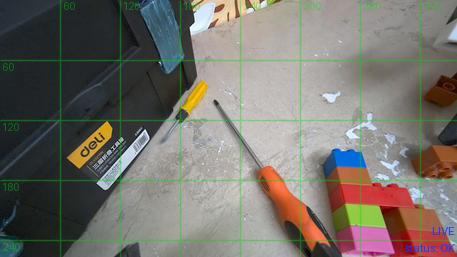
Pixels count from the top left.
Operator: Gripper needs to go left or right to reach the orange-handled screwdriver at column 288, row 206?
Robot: Right.
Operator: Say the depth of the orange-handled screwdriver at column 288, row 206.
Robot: It's roughly 0.184 meters from the lens.
